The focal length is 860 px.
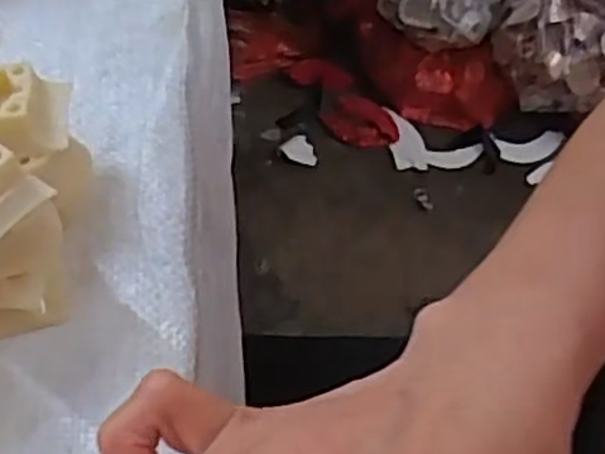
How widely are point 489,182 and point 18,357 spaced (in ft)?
3.460

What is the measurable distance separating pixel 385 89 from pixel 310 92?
11.8cm

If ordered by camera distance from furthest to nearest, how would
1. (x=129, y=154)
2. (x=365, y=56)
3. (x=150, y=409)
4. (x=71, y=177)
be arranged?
(x=365, y=56) → (x=129, y=154) → (x=71, y=177) → (x=150, y=409)

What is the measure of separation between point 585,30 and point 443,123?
0.241m

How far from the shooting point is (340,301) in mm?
1168

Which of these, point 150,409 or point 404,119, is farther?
point 404,119

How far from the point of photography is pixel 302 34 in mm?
1368

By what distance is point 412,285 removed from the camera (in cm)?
117.9

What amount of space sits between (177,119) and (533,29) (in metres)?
0.962

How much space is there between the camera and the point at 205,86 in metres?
0.406

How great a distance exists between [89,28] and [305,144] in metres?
0.877

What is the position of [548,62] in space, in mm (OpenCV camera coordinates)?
(341, -226, 1217)

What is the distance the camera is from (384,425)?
0.664 ft

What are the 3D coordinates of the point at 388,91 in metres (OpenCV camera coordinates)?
(0.133, -0.209, 1.355)

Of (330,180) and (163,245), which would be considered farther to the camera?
(330,180)

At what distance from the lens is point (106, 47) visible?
38.4 cm

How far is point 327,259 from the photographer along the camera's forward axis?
1.188m

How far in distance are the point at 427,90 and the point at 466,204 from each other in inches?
7.26

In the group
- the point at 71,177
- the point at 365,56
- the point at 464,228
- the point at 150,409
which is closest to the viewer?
the point at 150,409

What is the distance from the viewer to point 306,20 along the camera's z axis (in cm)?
136.6

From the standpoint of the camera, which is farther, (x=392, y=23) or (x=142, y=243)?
(x=392, y=23)

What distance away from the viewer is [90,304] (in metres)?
0.309

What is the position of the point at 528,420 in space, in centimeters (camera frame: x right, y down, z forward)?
(5.5, 4.7, 20.8)
